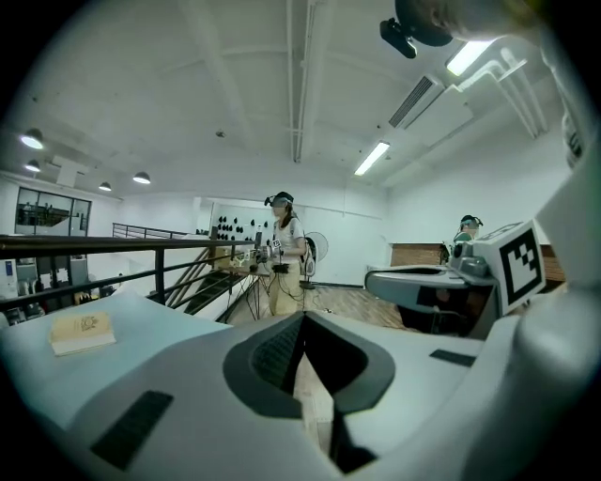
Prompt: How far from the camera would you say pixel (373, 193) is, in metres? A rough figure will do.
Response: 3.8 m

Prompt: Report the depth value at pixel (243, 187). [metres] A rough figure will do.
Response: 3.6 m

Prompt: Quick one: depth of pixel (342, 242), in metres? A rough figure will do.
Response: 3.8 m

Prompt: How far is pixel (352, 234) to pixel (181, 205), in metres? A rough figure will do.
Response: 5.4 m

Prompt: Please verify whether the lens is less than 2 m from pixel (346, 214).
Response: nope

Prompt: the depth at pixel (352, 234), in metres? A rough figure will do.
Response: 3.8 m

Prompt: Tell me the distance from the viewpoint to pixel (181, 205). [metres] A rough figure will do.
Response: 3.8 m

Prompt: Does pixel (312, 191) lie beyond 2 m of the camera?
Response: yep

